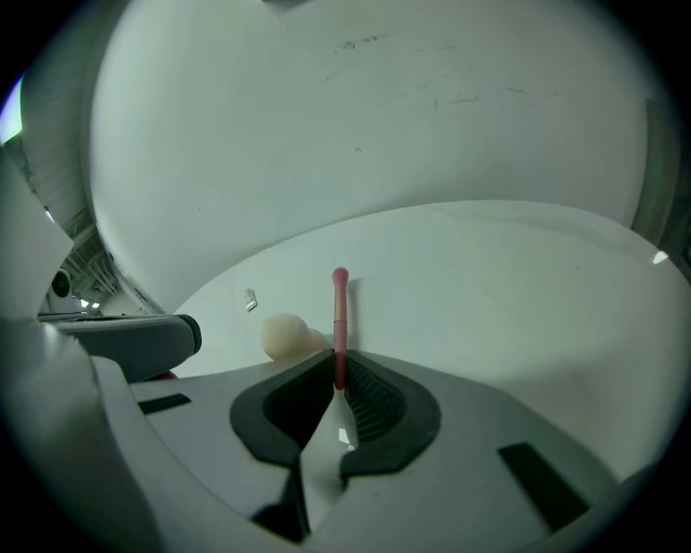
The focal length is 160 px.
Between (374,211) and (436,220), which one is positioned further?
(374,211)

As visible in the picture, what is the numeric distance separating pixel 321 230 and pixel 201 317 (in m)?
0.34

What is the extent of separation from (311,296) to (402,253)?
0.13 metres

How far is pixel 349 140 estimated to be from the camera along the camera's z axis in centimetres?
25.2

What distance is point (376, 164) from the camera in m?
0.27

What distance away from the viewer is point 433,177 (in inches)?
10.29

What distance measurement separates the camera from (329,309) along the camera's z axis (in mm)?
173

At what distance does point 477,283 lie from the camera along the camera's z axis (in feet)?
0.40

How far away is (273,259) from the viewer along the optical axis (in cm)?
34.7

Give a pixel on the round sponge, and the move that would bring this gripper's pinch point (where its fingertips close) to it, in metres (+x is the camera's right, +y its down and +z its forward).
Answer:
[285, 336], offset (-0.031, -0.011, -0.006)

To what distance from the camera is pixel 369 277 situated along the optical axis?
186 mm

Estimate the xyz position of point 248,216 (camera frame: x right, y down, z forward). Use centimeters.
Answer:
(-26.1, -15.3, 39.9)

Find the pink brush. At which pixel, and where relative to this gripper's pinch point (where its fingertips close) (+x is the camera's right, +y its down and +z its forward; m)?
(340, 320), offset (0.004, -0.014, 0.022)

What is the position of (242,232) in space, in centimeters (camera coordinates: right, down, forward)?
(-30.5, -11.9, 43.9)

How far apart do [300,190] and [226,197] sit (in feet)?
0.76

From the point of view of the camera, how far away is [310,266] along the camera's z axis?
25.9 cm

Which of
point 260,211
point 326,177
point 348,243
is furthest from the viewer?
point 260,211

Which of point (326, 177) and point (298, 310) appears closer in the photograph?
point (298, 310)

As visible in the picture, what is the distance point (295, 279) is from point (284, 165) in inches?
9.77
